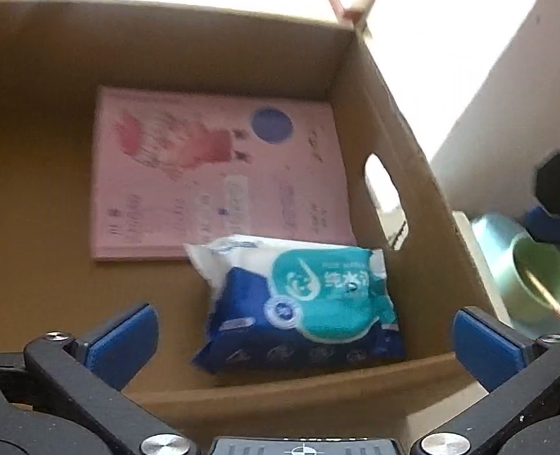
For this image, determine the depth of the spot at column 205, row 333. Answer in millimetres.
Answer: 275 millimetres.
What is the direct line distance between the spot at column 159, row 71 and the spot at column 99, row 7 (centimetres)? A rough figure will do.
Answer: 7 centimetres.
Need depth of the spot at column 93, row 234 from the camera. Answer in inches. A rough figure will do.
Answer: 11 inches.
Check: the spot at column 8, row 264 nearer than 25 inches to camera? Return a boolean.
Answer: True
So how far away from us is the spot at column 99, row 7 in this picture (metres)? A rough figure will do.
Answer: 0.26 metres.
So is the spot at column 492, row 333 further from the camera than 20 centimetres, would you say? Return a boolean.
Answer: False
